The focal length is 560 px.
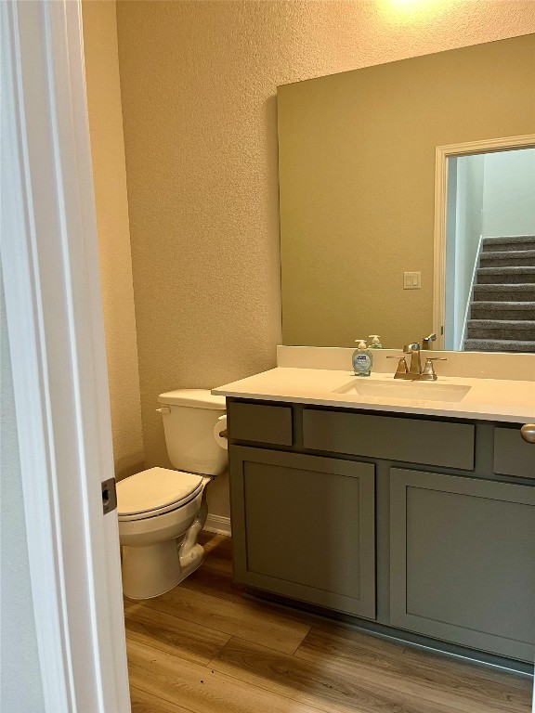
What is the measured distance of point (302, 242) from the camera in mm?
2400

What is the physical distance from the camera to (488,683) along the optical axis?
173 centimetres

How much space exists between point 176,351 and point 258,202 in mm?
848

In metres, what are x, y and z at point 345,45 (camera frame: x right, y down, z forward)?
(0.31, -1.22, 2.20)

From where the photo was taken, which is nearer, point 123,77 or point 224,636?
point 224,636

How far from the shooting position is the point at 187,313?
2764 millimetres

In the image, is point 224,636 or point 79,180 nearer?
point 79,180

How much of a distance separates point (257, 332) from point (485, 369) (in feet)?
3.25

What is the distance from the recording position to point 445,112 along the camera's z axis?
6.72ft

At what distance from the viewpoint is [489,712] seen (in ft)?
5.30

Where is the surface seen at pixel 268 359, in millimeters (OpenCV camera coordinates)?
(6, 15, 2562)

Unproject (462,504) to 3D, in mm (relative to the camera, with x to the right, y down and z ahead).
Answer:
(589, 448, 1702)

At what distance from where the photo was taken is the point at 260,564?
6.90ft

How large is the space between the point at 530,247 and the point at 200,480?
1.56m

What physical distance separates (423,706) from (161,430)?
1768mm

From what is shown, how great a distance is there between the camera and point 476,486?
167 cm

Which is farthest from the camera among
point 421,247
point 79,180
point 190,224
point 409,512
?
point 190,224

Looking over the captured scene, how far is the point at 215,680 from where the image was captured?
179 centimetres

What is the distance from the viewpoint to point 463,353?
2135 millimetres

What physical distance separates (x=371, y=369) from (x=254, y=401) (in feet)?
1.83

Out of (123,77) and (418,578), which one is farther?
(123,77)

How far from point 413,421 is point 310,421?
0.35 metres

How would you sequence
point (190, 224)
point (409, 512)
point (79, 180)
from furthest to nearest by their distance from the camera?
point (190, 224) > point (409, 512) > point (79, 180)
